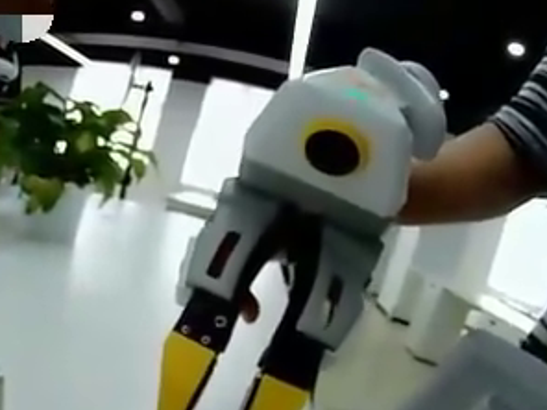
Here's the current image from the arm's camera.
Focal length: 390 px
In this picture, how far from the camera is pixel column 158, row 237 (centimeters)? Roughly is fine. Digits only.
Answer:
109
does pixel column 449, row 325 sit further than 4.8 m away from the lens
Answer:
Nope
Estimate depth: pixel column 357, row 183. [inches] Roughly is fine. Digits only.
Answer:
6
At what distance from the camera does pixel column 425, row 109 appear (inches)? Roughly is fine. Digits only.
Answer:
6
